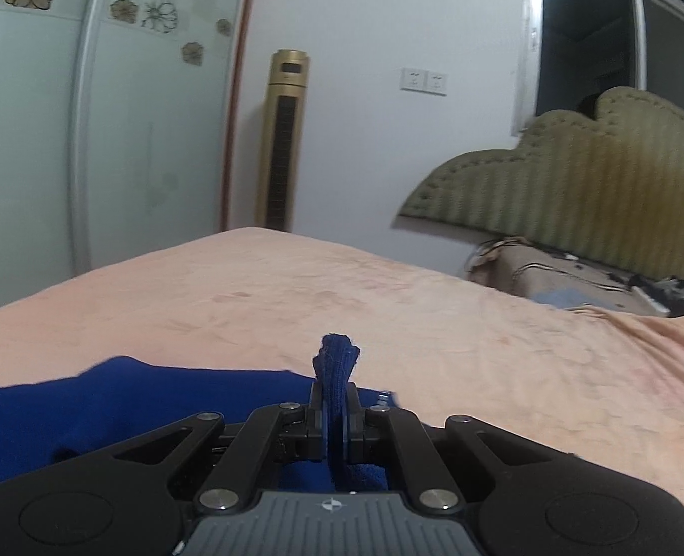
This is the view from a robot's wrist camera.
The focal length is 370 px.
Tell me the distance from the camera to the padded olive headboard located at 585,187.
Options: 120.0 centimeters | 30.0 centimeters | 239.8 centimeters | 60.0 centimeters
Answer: 120.0 centimeters
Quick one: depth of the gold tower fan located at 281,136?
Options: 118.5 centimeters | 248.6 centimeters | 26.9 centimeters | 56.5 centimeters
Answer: 118.5 centimeters
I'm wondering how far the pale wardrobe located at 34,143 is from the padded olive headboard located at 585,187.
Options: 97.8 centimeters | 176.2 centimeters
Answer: 176.2 centimeters
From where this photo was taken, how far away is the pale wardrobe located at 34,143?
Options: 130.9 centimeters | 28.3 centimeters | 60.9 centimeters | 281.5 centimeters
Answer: 60.9 centimeters
